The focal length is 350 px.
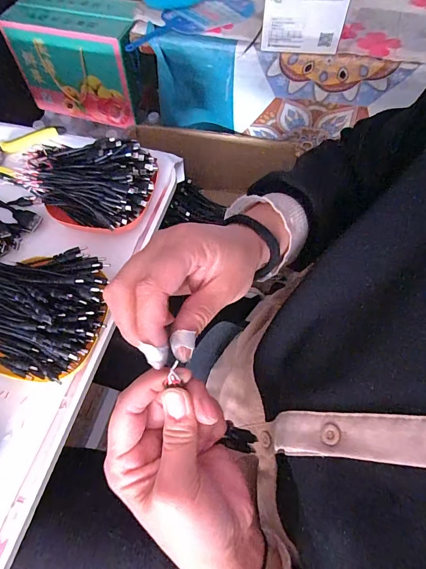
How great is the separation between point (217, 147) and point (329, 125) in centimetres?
23.6

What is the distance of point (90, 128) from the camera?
3.145 feet

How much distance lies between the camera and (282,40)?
1.840 feet

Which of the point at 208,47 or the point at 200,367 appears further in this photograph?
the point at 208,47

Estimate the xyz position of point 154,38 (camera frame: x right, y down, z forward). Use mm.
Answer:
(-105, -439, 605)

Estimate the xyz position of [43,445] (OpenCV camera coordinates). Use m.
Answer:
(-0.169, 0.159, 0.337)

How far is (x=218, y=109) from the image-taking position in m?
0.73

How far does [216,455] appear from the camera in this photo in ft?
0.79

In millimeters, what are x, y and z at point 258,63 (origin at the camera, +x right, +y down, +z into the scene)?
(78, -385, 607)

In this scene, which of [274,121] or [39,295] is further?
[274,121]

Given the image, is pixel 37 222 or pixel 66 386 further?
pixel 37 222

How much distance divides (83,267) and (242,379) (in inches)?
7.99

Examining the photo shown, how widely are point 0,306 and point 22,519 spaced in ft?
0.65

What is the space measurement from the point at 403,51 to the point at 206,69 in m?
0.32

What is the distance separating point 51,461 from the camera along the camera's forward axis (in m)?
0.33

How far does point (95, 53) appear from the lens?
75.4 cm

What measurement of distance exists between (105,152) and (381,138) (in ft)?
0.96

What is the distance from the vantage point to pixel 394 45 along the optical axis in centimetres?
58.0

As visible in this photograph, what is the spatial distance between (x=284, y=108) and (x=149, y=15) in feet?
0.98

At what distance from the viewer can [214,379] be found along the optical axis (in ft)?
1.31

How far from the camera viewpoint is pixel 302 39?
1.823ft

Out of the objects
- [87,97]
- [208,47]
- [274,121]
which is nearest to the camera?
[208,47]

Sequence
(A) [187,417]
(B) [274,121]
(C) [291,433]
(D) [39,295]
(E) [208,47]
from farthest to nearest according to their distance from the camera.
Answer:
(B) [274,121] > (E) [208,47] > (D) [39,295] > (C) [291,433] > (A) [187,417]
